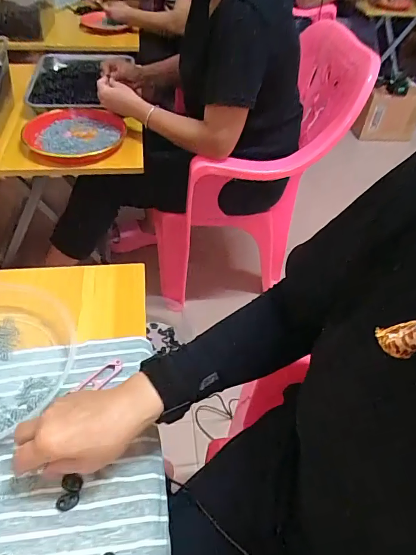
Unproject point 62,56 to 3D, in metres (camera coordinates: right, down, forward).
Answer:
(-0.453, -0.689, 1.256)

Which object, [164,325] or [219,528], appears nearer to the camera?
[219,528]

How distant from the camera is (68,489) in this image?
42.0 centimetres

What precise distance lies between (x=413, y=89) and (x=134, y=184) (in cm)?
176.5

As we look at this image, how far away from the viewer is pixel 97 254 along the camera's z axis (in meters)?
1.23

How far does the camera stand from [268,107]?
3.006 ft

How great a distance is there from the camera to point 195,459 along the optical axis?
0.92 meters

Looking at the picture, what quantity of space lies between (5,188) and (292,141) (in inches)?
29.56

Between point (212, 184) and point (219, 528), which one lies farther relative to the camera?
point (212, 184)

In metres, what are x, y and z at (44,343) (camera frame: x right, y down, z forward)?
(-0.223, 0.090, 0.549)

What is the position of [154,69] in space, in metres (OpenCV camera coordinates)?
(-0.134, -0.516, 1.000)

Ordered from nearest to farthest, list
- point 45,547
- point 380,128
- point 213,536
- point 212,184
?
point 45,547, point 213,536, point 212,184, point 380,128

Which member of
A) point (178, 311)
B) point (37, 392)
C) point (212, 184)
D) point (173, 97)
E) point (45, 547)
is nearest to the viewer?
point (45, 547)

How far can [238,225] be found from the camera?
3.688 ft

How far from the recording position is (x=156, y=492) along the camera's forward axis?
0.43 meters

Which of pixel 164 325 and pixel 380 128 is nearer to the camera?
pixel 164 325

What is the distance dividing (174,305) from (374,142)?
1.49 m

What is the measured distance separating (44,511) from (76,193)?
27.72 inches

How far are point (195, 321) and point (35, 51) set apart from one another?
1.16 m

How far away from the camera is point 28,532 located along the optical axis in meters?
0.39

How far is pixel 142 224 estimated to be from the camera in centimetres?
139.3

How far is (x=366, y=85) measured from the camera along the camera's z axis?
86.1 centimetres

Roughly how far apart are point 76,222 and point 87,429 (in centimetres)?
78.5
